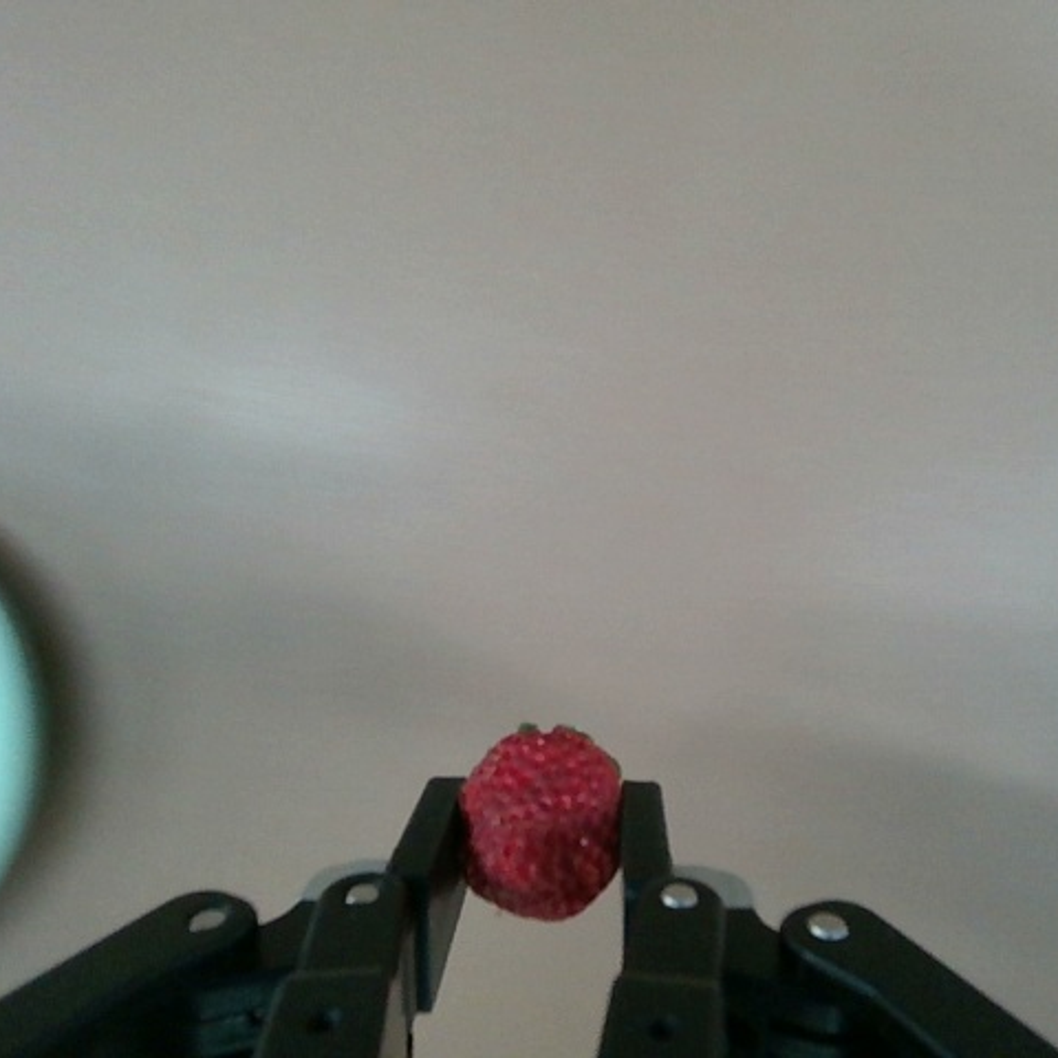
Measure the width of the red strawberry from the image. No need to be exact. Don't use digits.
twenty-five millimetres

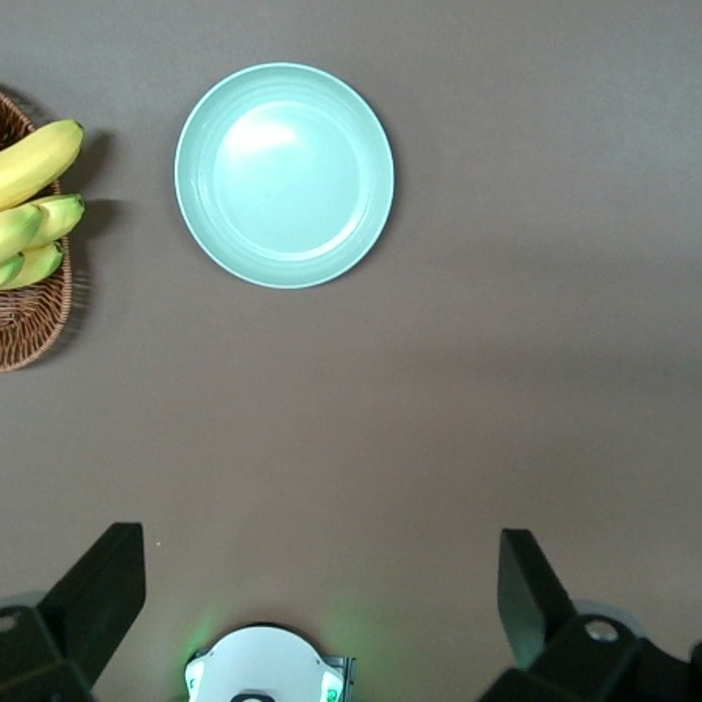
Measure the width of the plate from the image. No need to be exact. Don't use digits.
one hundred ninety-eight millimetres

